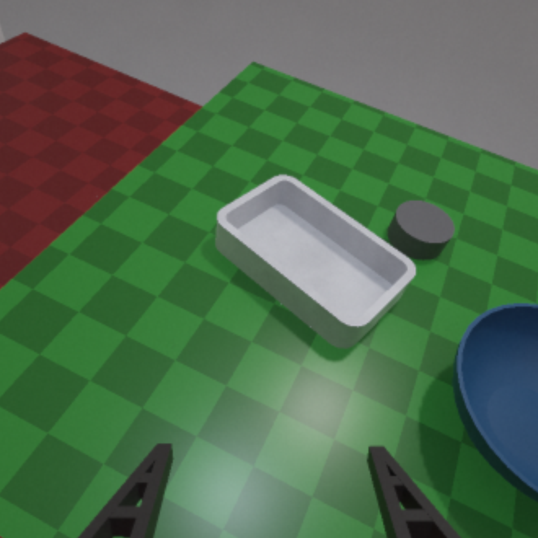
the tray at pixel (315, 258) offset left or right of the jaws (cm; use signs: + is right) ... 4.2
the cylinder at pixel (419, 230) left-right offset from the gripper axis (cm; positive means right) ... 13.8
the spot at pixel (59, 439) left/right of gripper ... left
lateral gap from the fingertips to the spot at pixel (176, 454) (cm; use signs: + is right) ... -5.9
the spot at pixel (176, 454) distance from viewpoint (cm) ... 29.1
fingertips to the tray at pixel (315, 258) along approach axis (cm) ... 27.7
